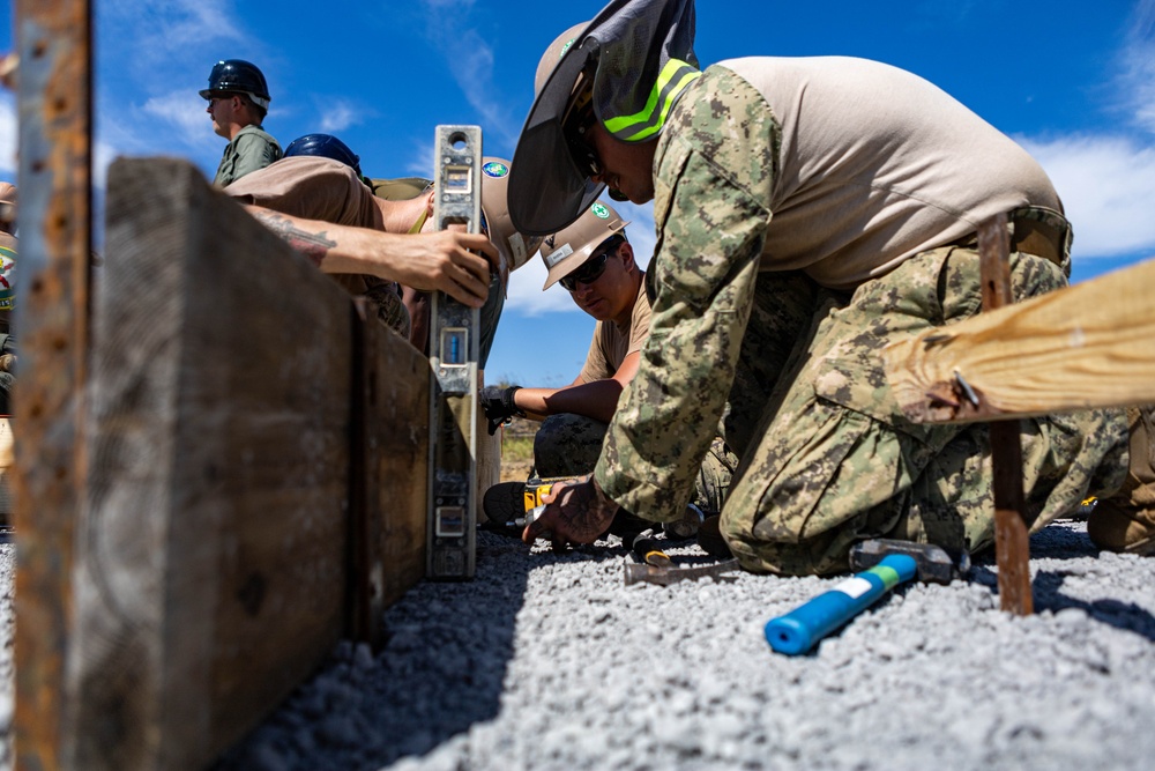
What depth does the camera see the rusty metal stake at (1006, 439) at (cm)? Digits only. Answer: 117.9
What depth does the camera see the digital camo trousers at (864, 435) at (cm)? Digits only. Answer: 144.4
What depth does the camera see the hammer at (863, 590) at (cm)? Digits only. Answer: 121.5
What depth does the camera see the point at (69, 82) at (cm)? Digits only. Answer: 83.7
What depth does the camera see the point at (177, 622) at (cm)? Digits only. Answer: 76.7
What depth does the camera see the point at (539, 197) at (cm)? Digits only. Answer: 192.7
